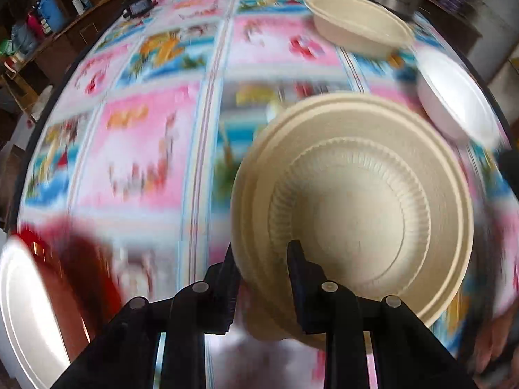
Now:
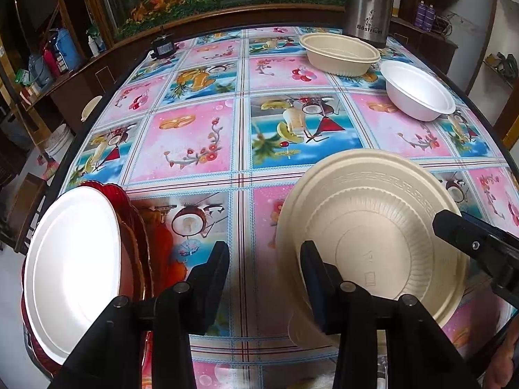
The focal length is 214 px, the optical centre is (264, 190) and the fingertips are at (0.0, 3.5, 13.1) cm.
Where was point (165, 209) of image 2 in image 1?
[109, 259]
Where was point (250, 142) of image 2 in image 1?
[212, 159]
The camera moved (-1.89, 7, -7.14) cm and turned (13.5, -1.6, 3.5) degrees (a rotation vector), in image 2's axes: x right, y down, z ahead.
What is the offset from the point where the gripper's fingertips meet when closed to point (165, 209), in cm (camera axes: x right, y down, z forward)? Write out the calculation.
Same point in image 1: (109, 259)
Lens distortion: too large to triangulate
Estimated depth ≈ 18.8 cm
Right of the camera ≈ -9.4 cm
Down from the camera ≈ 1.8 cm
Offset = (right, down, depth) - fingertips = (-9.4, 1.8, 18.8) - (0.0, 3.5, 13.1) = (-9.4, -1.7, 5.7) cm
Would the fingertips close on that exact spot? no
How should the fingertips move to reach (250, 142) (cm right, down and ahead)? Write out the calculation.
Same point in image 1: (212, 159)
Lens distortion: small
Corrected for the turn = (212, 159) rotated by (-13.5, 1.6, -3.5) degrees = (218, 213)
Disparity in y = 213 - 142 = 71 px
Pixels from centre = 213 - 190 = 23 px
Depth = (focal length × move down - pixels from centre × move ahead) / disparity = (214 × 7 - 23 × (-7.14)) / 71 = (1498 - (-164.22)) / 71 = 1662.22 / 71 = 23.4 cm
Right of the camera ≈ -1.6 cm
Down from the camera ≈ -5.4 cm
Offset = (right, down, depth) - fingertips = (-1.6, -5.4, 23.4) - (0.0, 3.5, 13.1) = (-1.6, -8.9, 10.3) cm
Would the fingertips close on that exact spot? no
